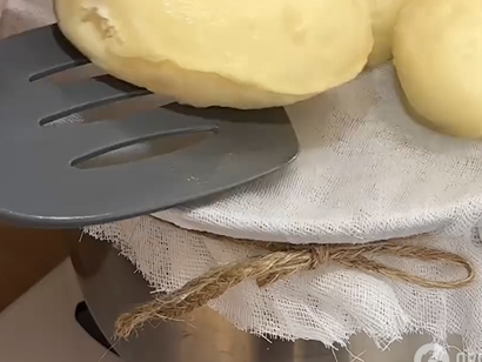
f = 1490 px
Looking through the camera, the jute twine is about 487 millimetres away.
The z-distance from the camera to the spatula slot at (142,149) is 503 millimetres.
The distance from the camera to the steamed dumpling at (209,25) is 493 millimetres.
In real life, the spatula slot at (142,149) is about 50 millimetres long.
